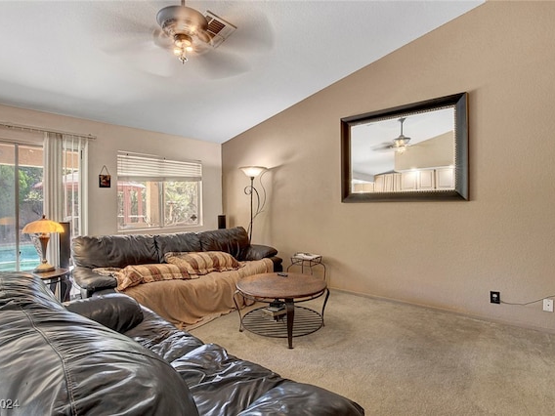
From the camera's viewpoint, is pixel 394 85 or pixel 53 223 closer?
pixel 53 223

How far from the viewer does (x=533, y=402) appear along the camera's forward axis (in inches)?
68.5

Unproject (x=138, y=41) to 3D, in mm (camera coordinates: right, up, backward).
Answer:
(-1189, 1422, -2529)

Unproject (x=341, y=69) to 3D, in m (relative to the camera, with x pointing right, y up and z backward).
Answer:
(0.79, 1.70, -3.66)

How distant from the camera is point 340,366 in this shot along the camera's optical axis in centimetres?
214

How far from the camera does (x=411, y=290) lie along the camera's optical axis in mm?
3400

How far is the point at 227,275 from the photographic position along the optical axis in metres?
3.31

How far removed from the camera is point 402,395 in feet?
5.93

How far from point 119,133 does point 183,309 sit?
2630 millimetres

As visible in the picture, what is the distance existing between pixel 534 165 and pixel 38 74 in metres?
4.64

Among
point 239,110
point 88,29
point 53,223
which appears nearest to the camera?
point 88,29

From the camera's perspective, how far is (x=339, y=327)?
2.82m

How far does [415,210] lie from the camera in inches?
133

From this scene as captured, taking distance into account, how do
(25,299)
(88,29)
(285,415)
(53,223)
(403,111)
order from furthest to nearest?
(403,111) > (53,223) > (88,29) > (25,299) > (285,415)

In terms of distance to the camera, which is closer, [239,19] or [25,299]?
[25,299]

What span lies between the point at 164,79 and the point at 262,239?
2667mm

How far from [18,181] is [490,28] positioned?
5118 mm

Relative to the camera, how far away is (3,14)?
208cm

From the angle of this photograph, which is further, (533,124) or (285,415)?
(533,124)

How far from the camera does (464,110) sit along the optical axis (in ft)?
9.94

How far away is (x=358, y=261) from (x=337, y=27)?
8.62 feet

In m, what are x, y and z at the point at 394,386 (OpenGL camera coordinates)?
(0.75, -1.14, -1.90)

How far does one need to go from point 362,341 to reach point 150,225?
11.0ft
